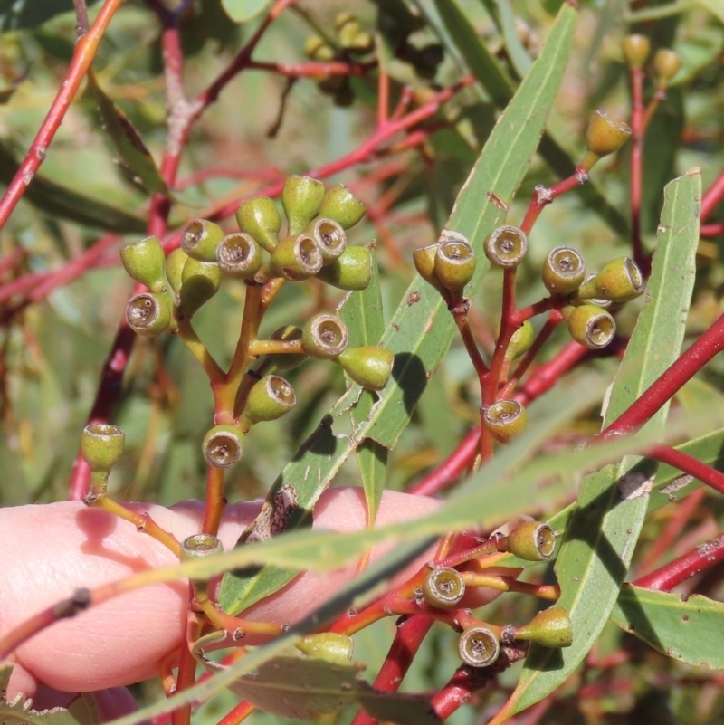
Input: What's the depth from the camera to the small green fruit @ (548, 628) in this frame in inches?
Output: About 5.8 inches.
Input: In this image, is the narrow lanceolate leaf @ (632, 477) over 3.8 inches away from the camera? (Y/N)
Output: Y
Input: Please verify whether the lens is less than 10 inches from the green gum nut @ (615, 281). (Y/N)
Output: Y
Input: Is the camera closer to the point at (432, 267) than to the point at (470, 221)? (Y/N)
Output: Y
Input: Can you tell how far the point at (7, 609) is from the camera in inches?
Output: Its depth is about 7.2 inches.
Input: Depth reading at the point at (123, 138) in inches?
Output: The camera is 8.1 inches from the point at (123, 138).
